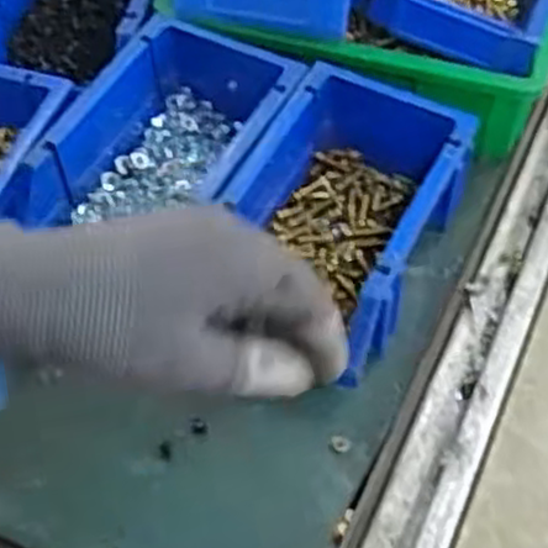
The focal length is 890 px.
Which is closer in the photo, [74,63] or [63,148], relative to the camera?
[63,148]

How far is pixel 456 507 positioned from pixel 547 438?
65 mm

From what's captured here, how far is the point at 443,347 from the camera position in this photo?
1.647ft

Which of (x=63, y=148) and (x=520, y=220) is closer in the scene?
(x=63, y=148)

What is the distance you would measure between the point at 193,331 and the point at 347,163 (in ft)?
0.767

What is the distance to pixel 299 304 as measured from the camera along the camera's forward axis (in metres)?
0.345

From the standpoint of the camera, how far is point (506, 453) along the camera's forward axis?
46.6 centimetres

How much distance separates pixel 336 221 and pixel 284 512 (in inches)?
6.85

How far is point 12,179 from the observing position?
475 millimetres

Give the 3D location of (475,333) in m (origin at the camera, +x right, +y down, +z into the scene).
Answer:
(0.119, 0.035, 0.514)

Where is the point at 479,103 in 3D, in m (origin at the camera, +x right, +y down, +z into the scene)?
(0.123, -0.102, 0.524)

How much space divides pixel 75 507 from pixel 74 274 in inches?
6.08

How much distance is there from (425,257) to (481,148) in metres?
0.089

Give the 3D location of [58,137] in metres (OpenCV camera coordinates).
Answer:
(-0.113, -0.072, 0.486)

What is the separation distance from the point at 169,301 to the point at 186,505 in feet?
0.477

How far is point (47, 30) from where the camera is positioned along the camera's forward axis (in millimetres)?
584

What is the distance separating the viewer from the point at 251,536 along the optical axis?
42.6cm

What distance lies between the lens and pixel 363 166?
53.9cm

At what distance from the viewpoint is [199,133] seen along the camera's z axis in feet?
1.838

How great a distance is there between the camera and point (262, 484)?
1.446ft
